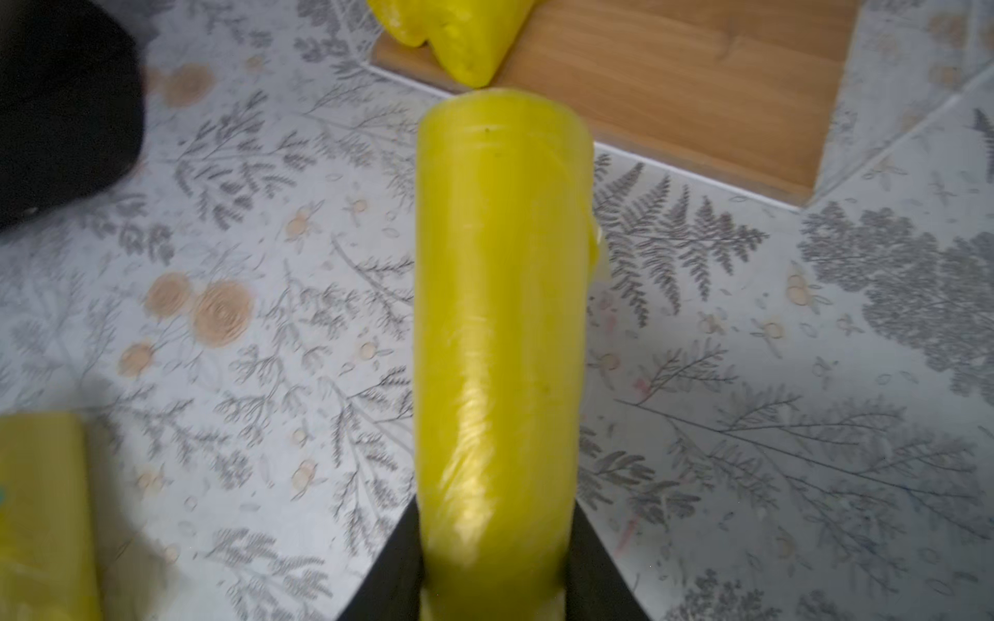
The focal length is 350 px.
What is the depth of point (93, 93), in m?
0.244
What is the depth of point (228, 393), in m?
0.198
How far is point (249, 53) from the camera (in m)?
0.266
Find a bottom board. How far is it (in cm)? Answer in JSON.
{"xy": [671, 71], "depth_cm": 21.6}
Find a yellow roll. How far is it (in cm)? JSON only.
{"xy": [500, 322], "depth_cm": 7.0}
